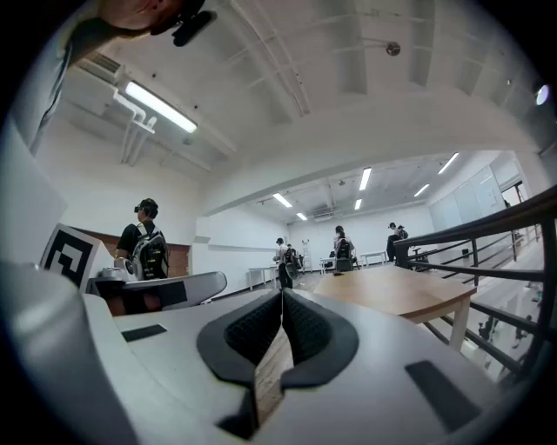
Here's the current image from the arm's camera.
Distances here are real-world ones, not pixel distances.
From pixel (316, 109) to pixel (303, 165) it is 4.3 ft.
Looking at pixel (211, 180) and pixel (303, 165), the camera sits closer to pixel (303, 165).
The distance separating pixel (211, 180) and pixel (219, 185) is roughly 1.4 ft.
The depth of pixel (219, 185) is 9.3 ft.
